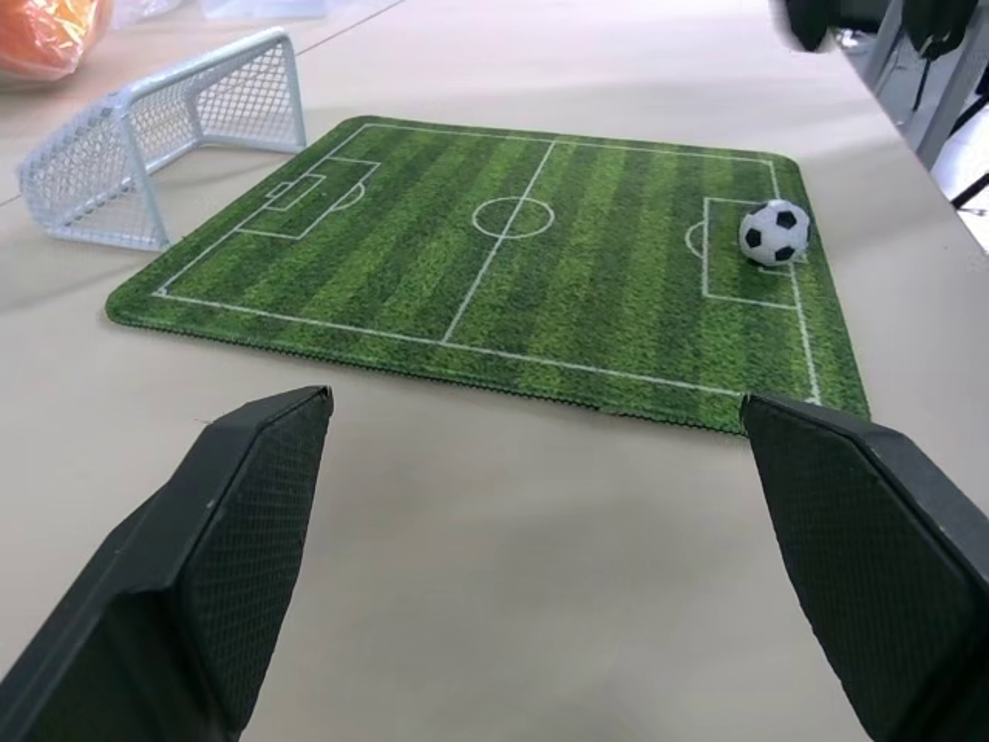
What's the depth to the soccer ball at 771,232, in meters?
0.206 m.
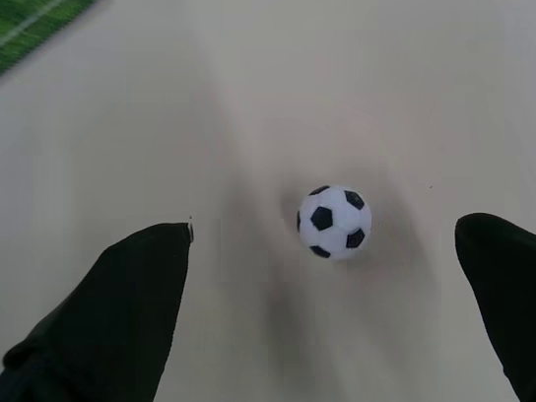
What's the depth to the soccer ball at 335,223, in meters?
0.113 m.
